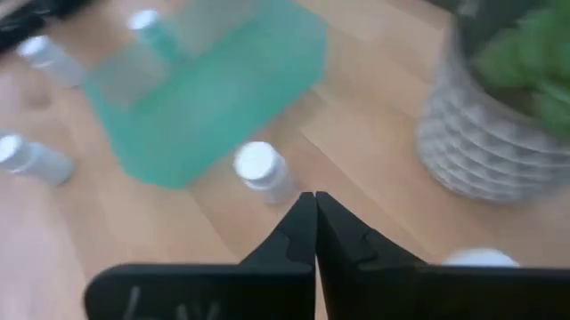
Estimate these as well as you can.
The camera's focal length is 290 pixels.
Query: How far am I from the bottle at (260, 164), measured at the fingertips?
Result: 5.3 inches
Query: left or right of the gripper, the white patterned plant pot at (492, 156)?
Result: right
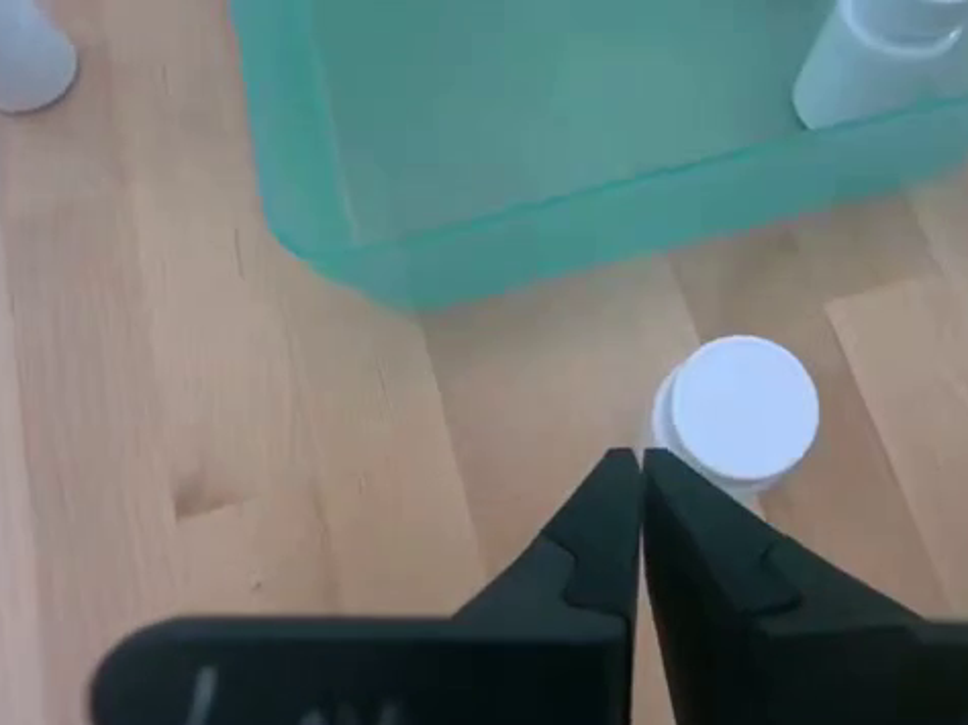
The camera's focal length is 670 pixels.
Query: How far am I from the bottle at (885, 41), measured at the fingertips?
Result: 7.0 inches
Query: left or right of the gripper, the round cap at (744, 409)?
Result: right
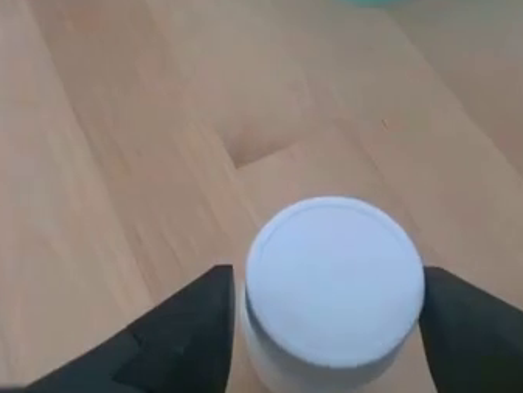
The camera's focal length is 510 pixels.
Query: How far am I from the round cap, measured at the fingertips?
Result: 0.4 inches
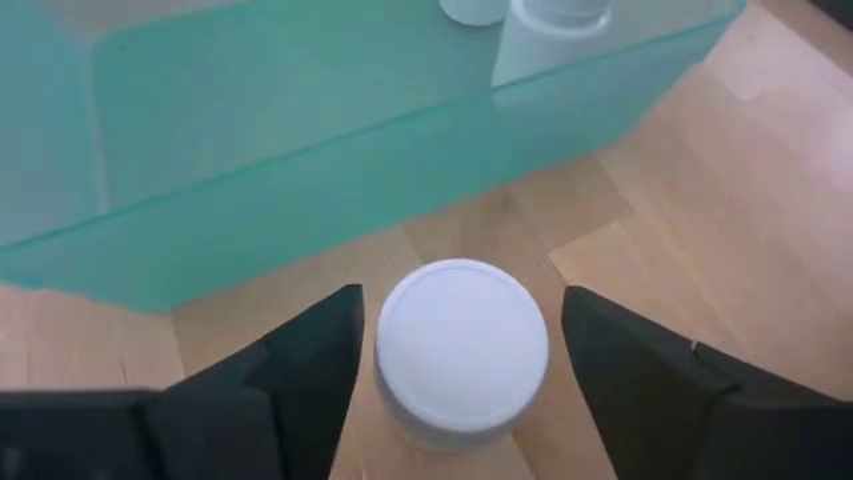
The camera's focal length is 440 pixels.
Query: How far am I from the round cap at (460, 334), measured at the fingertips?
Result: 0.9 inches
